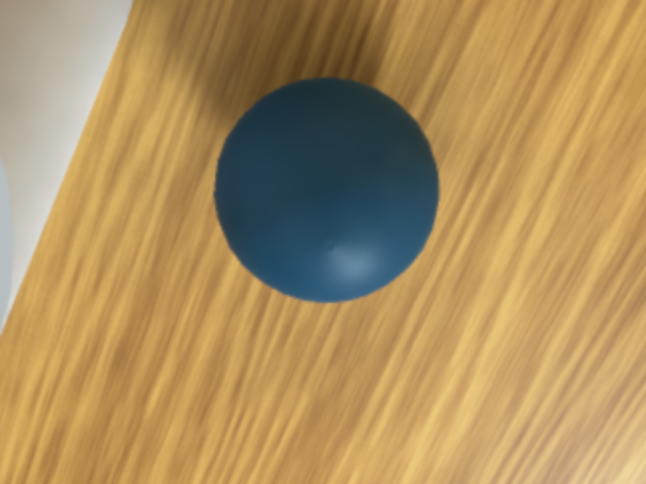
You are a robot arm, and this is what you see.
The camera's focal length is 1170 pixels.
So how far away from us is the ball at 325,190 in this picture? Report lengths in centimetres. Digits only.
18.8

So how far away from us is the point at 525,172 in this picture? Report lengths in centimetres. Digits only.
22.9

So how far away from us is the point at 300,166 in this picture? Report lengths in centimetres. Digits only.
18.9

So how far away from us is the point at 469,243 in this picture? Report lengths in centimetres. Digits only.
23.7

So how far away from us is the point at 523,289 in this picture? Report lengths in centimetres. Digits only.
24.2

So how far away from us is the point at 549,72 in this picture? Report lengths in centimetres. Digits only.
21.9

